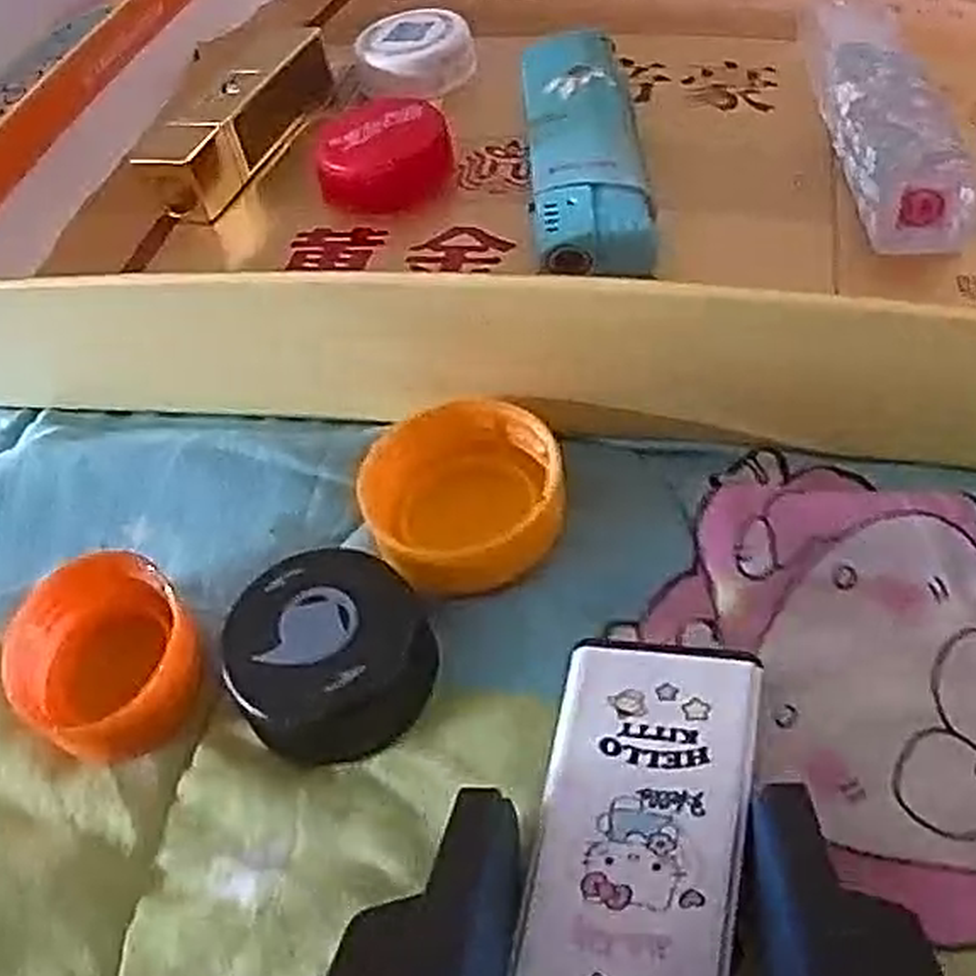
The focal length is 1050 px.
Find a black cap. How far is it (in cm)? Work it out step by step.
Position in the image: (328, 657)
Edge pixels: (248, 725), (409, 587)
Size in the image = sqrt((409 - 248)^2 + (725 - 587)^2) = 212 px
True size: about 2.9 cm
Distance = focal length * true size / size in the image = 1050 * 2.9 / 212 = 14.4 cm
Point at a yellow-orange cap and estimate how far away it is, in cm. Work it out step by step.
Position in the image: (460, 496)
Edge pixels: (363, 529), (564, 467)
Size in the image = sqrt((564 - 363)^2 + (529 - 467)^2) = 210 px
True size: about 3.1 cm
Distance = focal length * true size / size in the image = 1050 * 3.1 / 210 = 15.5 cm
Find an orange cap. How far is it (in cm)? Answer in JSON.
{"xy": [99, 654], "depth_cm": 14.1}
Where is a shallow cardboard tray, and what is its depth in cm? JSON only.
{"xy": [579, 374], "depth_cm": 15.5}
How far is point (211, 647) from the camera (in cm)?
14.7
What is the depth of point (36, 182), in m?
0.206
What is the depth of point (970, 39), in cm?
24.8
